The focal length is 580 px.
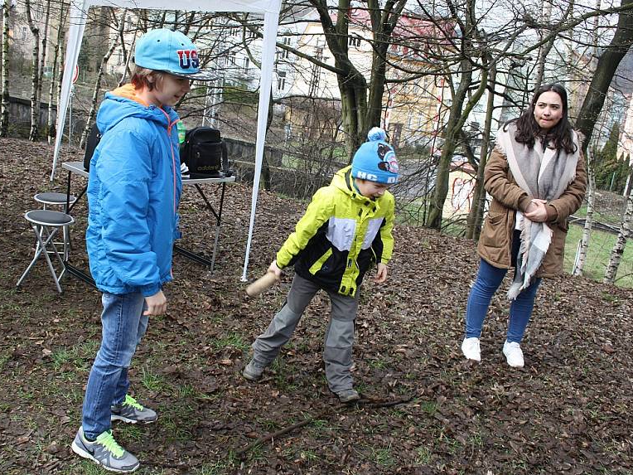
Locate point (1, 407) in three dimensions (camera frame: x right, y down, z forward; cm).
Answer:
(-169, 91, 314)

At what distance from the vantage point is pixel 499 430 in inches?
136

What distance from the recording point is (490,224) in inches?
154

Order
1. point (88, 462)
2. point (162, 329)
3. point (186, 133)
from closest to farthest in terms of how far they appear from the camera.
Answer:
point (88, 462), point (162, 329), point (186, 133)

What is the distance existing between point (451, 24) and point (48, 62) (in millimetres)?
20751

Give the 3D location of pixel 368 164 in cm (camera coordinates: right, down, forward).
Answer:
(27, -39, 308)

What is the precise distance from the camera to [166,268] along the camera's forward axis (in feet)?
8.52

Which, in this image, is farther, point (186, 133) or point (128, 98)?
point (186, 133)

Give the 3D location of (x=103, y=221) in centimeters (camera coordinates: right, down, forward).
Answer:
(-84, -6, 232)

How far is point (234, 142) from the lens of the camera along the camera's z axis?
19.0 m

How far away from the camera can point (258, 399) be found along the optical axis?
3.53 meters

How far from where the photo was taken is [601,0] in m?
8.04

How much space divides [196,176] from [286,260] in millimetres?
2192

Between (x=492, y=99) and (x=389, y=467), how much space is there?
34.6 feet

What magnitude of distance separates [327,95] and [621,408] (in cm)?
1402

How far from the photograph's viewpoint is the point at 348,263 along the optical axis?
332 centimetres

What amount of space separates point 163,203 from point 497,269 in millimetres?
2428

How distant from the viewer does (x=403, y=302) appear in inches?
217

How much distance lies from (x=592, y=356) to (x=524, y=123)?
210cm

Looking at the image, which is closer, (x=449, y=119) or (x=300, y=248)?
(x=300, y=248)

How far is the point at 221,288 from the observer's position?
527 centimetres

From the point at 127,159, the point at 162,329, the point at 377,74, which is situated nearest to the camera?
the point at 127,159
